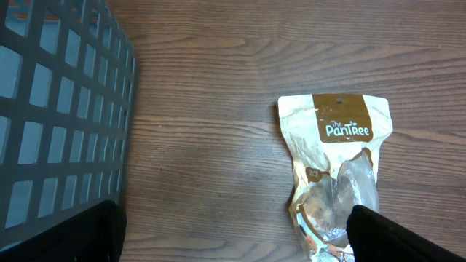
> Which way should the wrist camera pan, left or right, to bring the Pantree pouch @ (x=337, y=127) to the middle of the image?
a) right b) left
a) right
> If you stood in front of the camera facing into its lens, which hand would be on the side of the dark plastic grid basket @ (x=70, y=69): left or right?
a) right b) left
a) right
